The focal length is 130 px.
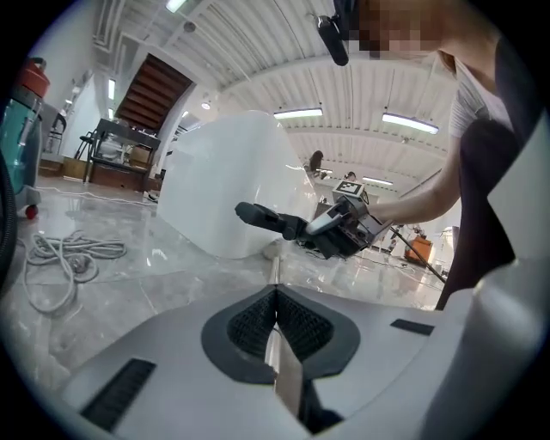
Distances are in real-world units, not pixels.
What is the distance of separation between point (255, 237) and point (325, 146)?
4.579 metres

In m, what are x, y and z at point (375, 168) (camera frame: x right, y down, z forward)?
(3.755, -2.020, 3.860)

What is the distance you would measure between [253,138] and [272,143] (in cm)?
8.1

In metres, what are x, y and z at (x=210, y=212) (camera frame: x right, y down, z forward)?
(-0.235, -0.037, 0.450)

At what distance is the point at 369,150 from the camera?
314.6 centimetres

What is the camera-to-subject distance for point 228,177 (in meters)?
0.428

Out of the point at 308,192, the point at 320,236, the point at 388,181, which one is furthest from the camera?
the point at 388,181

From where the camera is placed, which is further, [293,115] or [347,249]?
[293,115]

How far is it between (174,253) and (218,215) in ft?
0.631

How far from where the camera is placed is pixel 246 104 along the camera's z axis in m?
2.725

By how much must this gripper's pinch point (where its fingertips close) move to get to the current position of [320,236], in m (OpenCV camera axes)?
(0.092, -0.023, 0.160)

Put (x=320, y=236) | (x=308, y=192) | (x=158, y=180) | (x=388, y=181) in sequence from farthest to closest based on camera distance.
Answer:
(x=388, y=181) > (x=158, y=180) > (x=308, y=192) > (x=320, y=236)

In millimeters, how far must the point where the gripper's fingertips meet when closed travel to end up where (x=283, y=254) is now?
501

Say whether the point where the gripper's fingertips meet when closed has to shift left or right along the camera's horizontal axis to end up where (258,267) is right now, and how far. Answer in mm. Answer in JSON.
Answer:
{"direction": "left", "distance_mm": 64}

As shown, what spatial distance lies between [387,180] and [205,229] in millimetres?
6019

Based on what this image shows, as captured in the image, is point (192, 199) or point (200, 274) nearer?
point (200, 274)

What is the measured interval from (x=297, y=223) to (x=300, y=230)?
1.9 cm

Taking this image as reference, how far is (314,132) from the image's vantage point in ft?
10.041

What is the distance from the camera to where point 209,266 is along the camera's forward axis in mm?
351

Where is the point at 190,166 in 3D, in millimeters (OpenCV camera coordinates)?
(-406, -276, 541)

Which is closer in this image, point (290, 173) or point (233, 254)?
point (233, 254)

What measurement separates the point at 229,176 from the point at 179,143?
0.620m

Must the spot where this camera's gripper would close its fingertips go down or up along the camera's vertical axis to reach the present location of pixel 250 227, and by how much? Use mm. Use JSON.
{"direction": "up", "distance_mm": 36}

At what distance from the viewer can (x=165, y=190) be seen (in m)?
0.660

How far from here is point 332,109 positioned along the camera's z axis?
225.7 centimetres

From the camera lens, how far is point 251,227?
1.576 feet

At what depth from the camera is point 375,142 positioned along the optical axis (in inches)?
105.70
